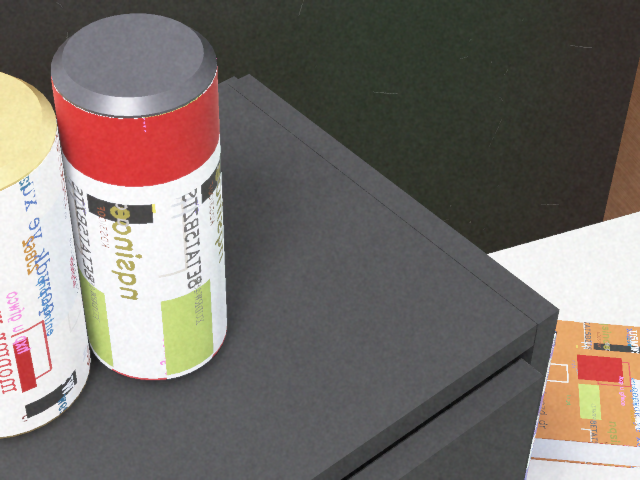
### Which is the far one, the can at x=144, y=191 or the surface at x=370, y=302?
surface at x=370, y=302

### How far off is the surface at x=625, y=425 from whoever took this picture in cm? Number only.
104.6

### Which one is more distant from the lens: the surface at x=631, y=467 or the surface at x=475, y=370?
surface at x=631, y=467

